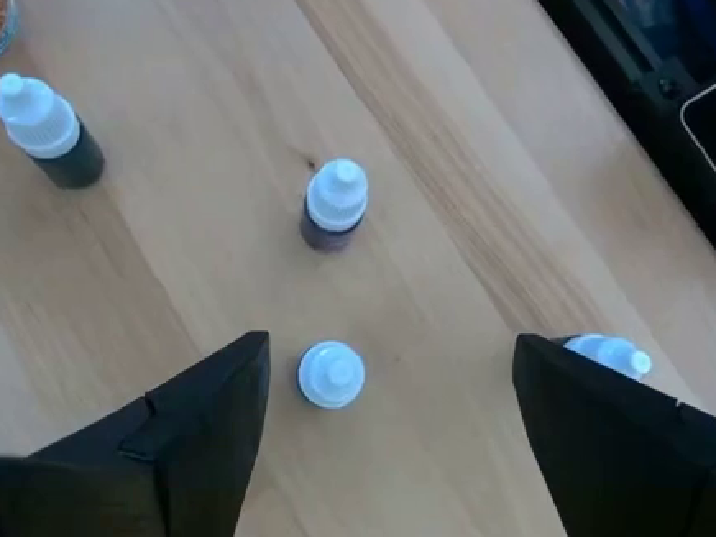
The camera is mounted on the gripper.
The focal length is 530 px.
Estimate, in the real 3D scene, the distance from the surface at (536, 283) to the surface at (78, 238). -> 159 mm.
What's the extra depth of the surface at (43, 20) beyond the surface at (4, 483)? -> 147 mm.
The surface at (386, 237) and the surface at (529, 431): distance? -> 100 mm.
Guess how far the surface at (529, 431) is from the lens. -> 101 mm.
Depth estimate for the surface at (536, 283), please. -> 195 mm.
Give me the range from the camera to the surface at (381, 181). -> 193 mm.
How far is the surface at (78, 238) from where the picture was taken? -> 169 mm.
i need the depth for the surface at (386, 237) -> 188 mm.
